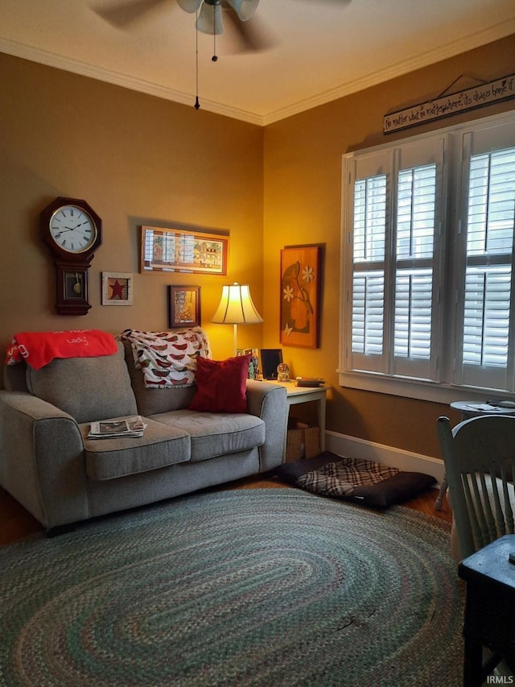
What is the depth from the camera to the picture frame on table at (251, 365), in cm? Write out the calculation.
Edge pixels: (249, 348), (250, 379)
Actual span across the view: about 24.4 cm
Span in pixels = sqrt((250 - 249)^2 + (379 - 348)^2) = 31 px
Focal length: about 520 px
Distance from the camera = focal length * actual span / span in pixels = 520 * 24.4 / 31 = 409.3 cm
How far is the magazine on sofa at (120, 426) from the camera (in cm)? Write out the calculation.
Edge pixels: (89, 428), (146, 427)
Actual span across the view: about 31.2 cm
Span in pixels = sqrt((146 - 89)^2 + (428 - 427)^2) = 57 px
Distance from the camera = focal length * actual span / span in pixels = 520 * 31.2 / 57 = 284.6 cm
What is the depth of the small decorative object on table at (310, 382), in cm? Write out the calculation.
Edge pixels: (296, 382), (325, 383)
Actual span across the view: about 21.6 cm
Span in pixels = sqrt((325 - 296)^2 + (383 - 382)^2) = 29 px
Distance from the camera = focal length * actual span / span in pixels = 520 * 21.6 / 29 = 387.3 cm
